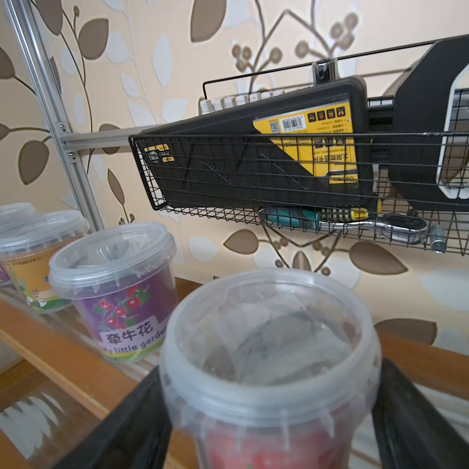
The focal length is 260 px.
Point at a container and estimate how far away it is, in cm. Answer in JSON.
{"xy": [292, 388], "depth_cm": 6.3}
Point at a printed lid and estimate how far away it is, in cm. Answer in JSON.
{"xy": [11, 241], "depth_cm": 19.8}
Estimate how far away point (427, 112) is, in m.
0.211
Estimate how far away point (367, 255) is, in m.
0.406
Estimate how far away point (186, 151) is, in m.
0.271
